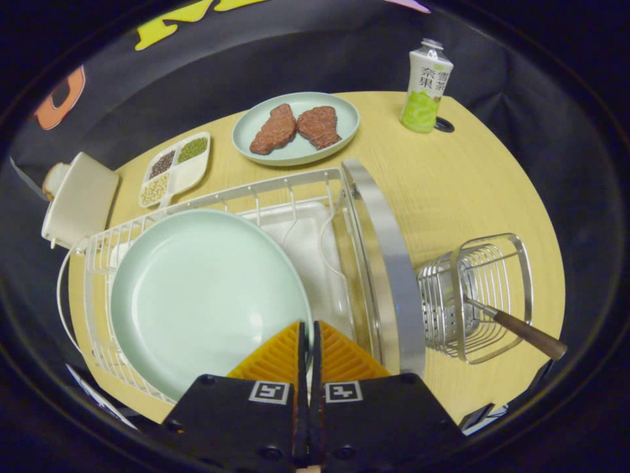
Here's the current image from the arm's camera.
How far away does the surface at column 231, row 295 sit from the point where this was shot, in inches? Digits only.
6.1
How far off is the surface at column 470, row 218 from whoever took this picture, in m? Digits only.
0.223
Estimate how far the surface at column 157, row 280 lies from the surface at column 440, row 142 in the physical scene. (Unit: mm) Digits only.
457
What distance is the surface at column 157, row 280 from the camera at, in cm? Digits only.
16.2
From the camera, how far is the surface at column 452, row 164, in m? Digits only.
0.262
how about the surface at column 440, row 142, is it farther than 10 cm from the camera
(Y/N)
Y
